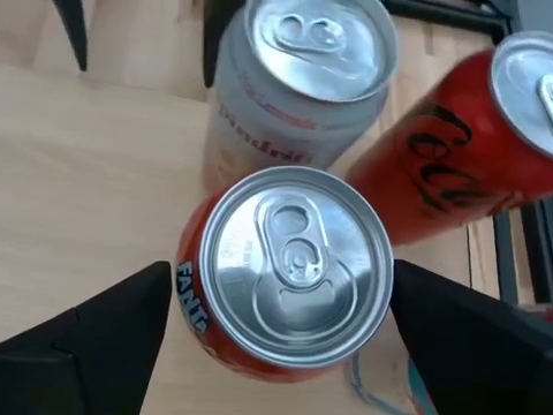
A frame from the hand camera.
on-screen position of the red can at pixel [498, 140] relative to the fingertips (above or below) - Above
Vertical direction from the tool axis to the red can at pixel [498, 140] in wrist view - Up
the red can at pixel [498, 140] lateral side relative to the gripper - Right
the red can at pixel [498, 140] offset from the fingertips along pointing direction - 3.7 cm
